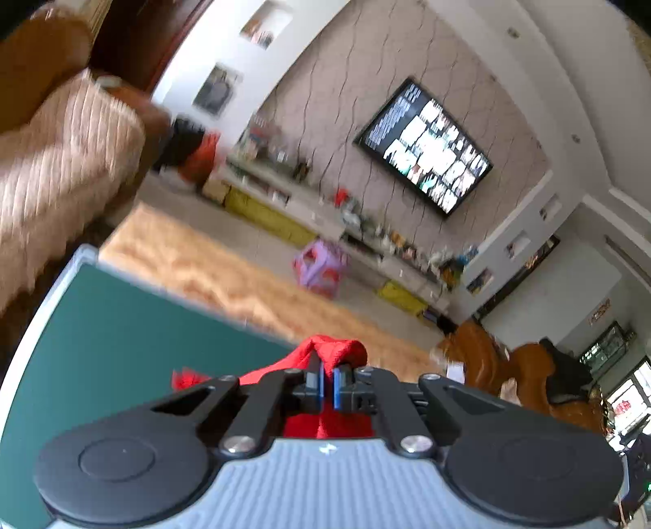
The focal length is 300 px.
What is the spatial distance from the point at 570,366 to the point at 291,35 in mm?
3067

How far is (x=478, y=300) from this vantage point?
3.302 m

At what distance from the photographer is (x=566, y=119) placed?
1907 mm

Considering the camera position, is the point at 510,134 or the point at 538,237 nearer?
the point at 510,134

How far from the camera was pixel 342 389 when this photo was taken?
0.326ft

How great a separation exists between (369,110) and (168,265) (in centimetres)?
193.7

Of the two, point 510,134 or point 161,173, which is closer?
point 161,173

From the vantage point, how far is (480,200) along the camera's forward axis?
2559 mm

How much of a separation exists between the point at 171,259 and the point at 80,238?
0.665 m

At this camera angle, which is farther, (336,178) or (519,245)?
(519,245)

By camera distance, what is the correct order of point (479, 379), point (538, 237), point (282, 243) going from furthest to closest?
point (538, 237), point (282, 243), point (479, 379)

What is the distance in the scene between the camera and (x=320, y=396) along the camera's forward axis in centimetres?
9.7

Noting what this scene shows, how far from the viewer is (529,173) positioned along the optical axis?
2386 millimetres

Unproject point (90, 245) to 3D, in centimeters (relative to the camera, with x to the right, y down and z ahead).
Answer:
(-106.7, -15.6, 101.9)

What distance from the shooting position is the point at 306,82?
1823 mm

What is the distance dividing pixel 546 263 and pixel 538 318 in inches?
29.11

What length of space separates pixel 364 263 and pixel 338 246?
1.113 ft

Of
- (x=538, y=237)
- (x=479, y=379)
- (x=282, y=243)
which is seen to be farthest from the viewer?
(x=538, y=237)

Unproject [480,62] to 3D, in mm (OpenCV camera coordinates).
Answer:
(1201, -1763, 1737)

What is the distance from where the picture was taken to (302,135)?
6.803ft

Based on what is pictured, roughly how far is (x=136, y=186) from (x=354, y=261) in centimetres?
169.9

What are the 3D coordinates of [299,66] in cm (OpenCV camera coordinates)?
(-22.6, -152.1, 174.3)

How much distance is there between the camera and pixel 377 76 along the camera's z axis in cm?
182.7
